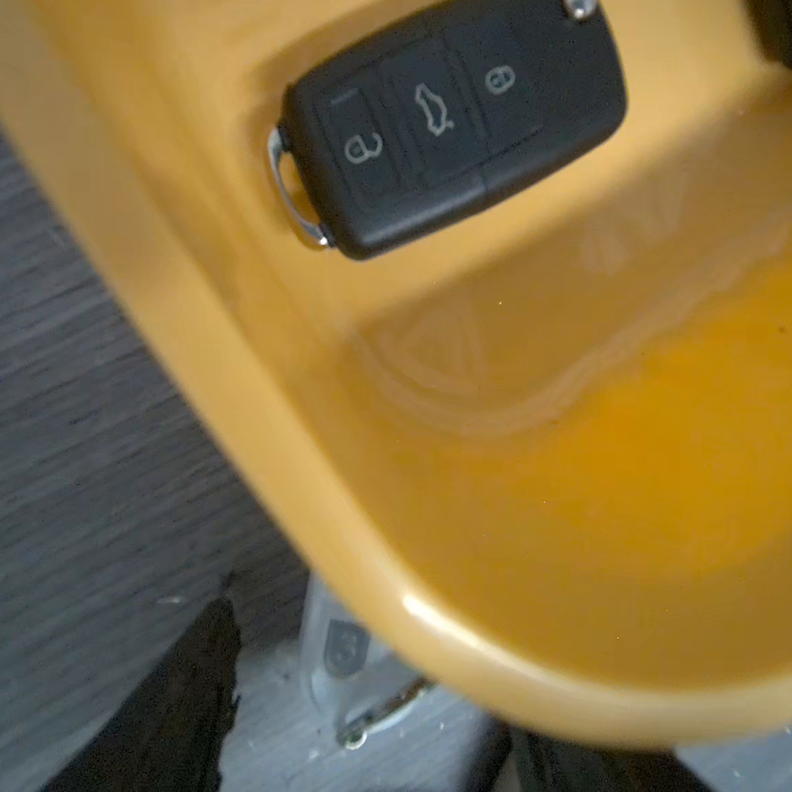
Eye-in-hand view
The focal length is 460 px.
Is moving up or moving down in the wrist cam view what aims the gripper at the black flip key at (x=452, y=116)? up
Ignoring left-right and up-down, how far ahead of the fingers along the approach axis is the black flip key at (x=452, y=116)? 26 mm
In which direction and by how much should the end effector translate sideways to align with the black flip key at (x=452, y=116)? right by 15 mm
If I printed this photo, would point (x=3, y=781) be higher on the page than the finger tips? no
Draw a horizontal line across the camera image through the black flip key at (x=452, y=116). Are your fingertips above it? no
